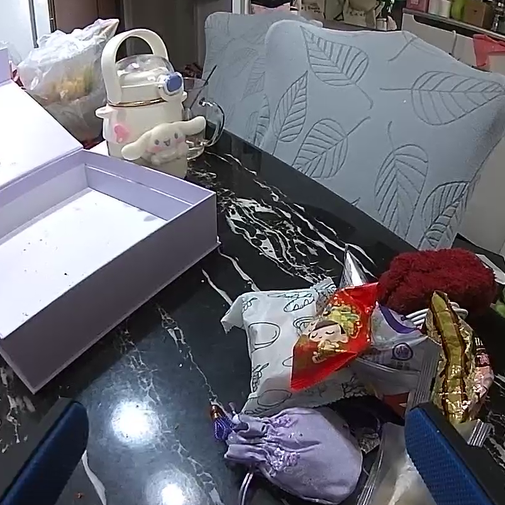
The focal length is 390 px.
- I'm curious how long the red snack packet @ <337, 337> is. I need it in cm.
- My estimate is 7.5 centimetres.
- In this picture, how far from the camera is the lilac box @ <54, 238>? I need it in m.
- It's about 0.381 metres away.
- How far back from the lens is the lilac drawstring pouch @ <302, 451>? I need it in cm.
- About 19.0 centimetres.
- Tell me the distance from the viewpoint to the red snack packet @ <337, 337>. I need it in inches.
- Looks like 7.7 inches.
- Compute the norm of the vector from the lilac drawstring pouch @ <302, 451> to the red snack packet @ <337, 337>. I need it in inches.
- Close to 2.5 inches.
